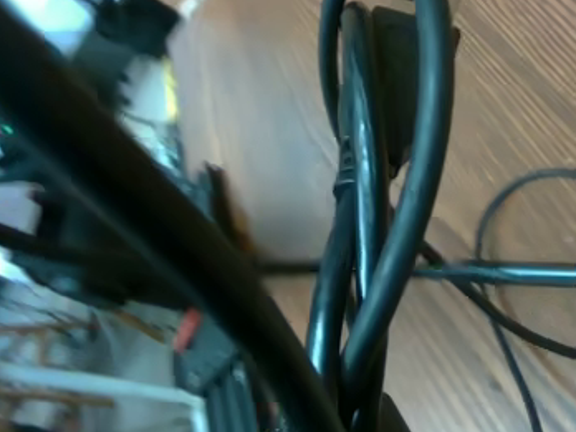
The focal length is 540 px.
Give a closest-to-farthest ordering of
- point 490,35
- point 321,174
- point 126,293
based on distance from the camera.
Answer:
point 490,35 → point 126,293 → point 321,174

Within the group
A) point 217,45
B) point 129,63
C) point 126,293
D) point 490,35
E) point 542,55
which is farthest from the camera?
point 129,63

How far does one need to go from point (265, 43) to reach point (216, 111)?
10.3 cm

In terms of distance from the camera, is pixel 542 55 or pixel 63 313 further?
pixel 63 313

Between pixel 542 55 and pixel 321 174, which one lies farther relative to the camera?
pixel 321 174

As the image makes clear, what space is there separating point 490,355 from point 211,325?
0.795 ft

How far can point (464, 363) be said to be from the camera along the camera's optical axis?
29.2 centimetres

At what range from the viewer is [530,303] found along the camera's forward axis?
0.897 ft

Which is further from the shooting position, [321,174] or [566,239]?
[321,174]

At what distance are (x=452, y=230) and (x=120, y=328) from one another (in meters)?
1.983

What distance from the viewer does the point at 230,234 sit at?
0.542 metres

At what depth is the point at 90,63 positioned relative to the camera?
2.921 metres

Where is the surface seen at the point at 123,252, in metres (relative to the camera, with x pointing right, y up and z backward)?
(-0.116, -0.026, -0.405)

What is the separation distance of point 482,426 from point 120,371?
6.307 ft

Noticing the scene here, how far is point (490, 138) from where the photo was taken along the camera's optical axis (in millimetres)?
332

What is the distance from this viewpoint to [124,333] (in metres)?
2.079

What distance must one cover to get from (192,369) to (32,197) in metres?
0.179

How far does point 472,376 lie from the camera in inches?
11.24

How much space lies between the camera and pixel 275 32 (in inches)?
24.80

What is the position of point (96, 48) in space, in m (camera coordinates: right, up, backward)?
(-0.969, 0.861, -2.915)

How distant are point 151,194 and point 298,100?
0.502 m

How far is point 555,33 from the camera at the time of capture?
1.050 feet

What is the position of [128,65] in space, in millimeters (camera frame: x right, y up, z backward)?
(-836, 803, -2997)
